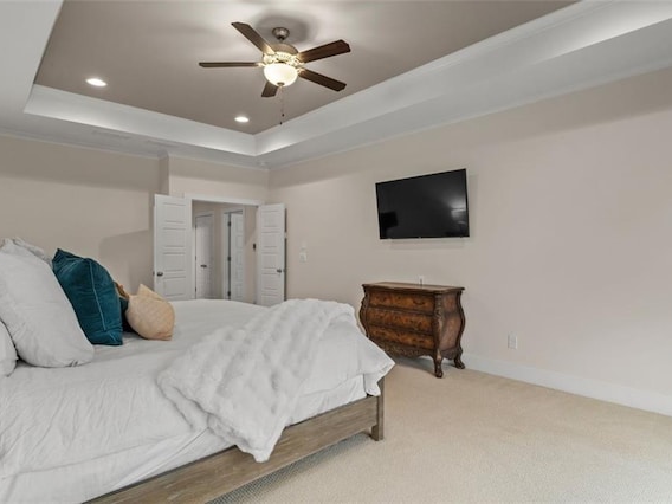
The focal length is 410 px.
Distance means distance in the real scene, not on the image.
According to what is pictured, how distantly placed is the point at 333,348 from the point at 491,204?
8.21 ft

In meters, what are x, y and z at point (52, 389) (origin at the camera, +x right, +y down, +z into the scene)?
(-0.99, 0.48, 1.46)

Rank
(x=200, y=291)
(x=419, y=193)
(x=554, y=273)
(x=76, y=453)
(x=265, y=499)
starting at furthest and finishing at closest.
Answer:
(x=200, y=291) > (x=419, y=193) > (x=554, y=273) > (x=265, y=499) > (x=76, y=453)

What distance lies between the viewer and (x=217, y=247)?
332 inches

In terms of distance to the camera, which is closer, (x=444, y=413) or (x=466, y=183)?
(x=444, y=413)

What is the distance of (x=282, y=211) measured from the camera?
6.25m

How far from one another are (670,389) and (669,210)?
1281 mm

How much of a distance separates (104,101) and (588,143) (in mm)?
4871

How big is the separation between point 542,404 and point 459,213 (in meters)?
1.87

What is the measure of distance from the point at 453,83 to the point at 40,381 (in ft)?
11.4

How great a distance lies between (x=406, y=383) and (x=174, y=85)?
12.0 feet

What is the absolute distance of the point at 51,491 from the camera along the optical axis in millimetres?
1337

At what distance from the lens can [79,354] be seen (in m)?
1.76

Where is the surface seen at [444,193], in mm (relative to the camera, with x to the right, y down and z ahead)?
(1115, -602, 4198)

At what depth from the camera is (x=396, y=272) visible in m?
4.77

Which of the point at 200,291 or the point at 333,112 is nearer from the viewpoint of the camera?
the point at 333,112

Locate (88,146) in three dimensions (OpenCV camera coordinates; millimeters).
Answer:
(-3177, -1360, 5372)

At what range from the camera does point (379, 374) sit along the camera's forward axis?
2.40 meters

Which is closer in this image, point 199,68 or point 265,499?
point 265,499

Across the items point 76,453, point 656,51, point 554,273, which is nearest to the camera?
point 76,453

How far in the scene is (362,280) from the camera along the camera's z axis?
5.20 m

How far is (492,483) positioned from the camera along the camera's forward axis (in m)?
2.02

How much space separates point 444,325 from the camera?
3.86 metres
